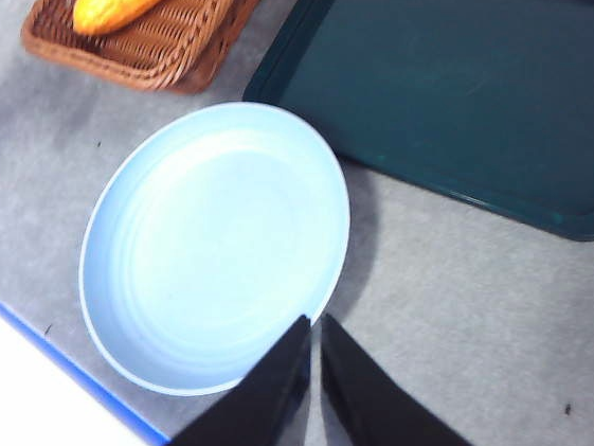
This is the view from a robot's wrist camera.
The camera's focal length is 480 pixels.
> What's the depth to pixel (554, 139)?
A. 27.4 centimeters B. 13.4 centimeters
A
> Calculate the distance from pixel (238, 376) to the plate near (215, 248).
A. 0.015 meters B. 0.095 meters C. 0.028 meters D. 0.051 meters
B
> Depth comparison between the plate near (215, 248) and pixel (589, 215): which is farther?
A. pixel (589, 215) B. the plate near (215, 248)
B
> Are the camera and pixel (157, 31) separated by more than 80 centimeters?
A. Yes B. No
B
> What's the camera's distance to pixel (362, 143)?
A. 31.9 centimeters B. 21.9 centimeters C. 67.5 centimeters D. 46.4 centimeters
A
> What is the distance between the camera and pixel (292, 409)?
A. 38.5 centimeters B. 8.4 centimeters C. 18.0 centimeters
B
